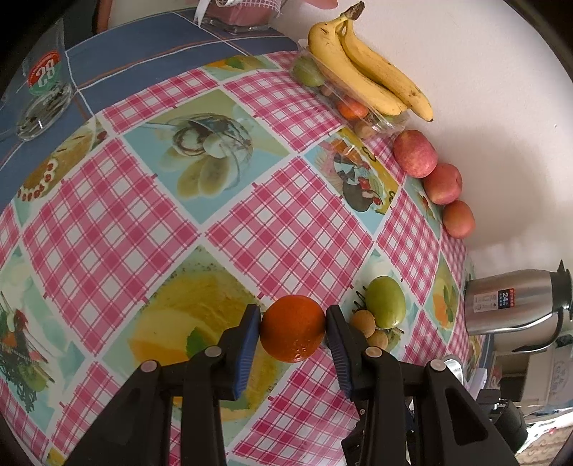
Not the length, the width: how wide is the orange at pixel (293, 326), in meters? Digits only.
0.034
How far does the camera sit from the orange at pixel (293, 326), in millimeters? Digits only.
103
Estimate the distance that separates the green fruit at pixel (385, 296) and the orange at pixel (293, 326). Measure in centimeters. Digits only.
11.4
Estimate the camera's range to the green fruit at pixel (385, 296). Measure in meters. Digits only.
0.181
